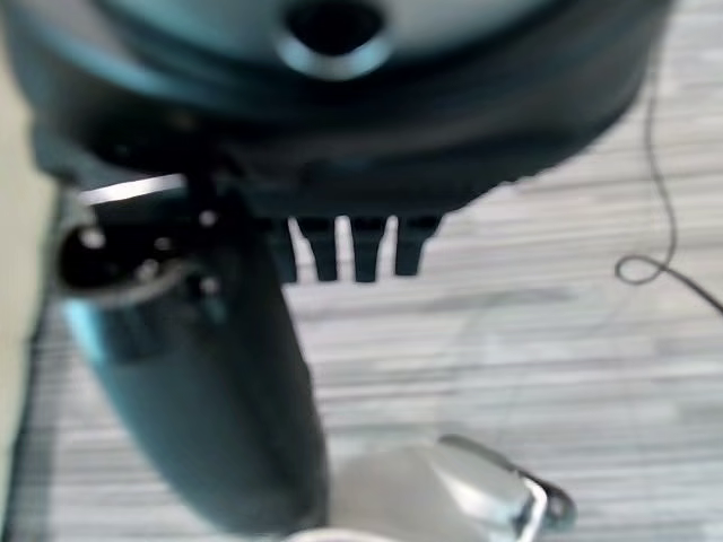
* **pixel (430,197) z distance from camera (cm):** 6.9
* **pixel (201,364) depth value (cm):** 6.5
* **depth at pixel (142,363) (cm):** 6.1
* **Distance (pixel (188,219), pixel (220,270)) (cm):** 1.0
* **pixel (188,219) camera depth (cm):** 6.1
